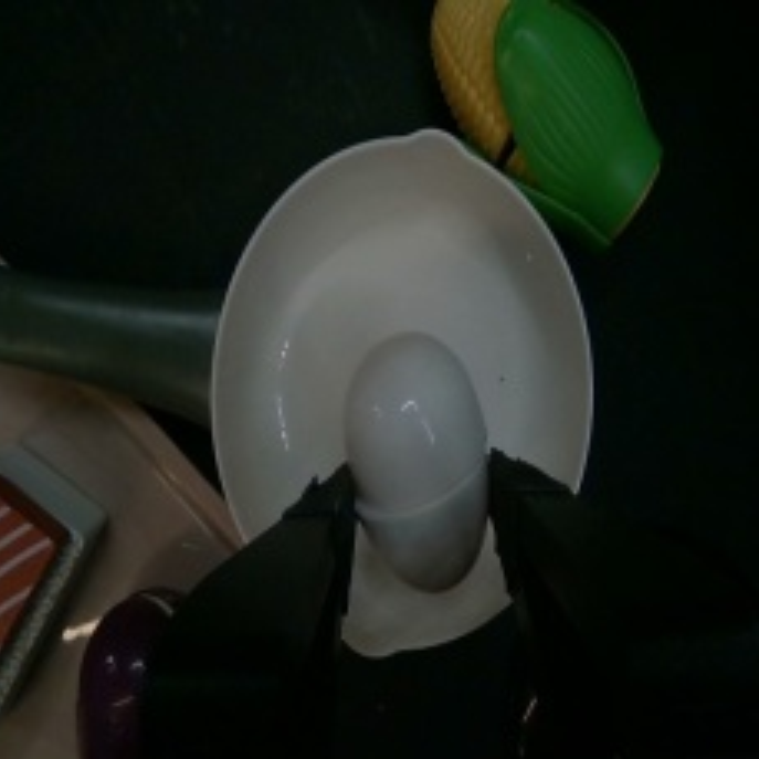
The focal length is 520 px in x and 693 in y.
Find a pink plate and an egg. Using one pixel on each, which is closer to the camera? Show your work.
Pink plate: pixel (58, 449), depth ~ 16.7 cm
Egg: pixel (412, 465), depth ~ 11.7 cm
Depths: 11.7 < 16.7
Closer: egg
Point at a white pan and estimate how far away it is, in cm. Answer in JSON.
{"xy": [386, 316], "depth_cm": 16.0}
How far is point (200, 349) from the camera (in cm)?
15.1
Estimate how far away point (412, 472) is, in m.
0.12
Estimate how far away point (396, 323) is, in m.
0.16
